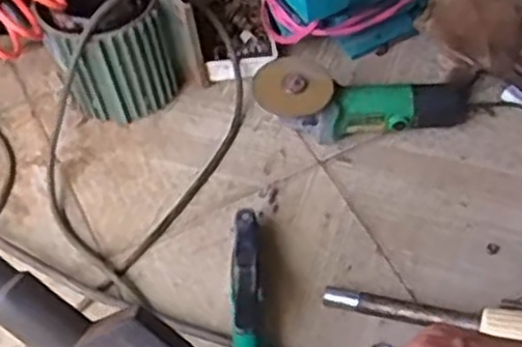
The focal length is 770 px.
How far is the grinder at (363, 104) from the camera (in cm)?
99.3
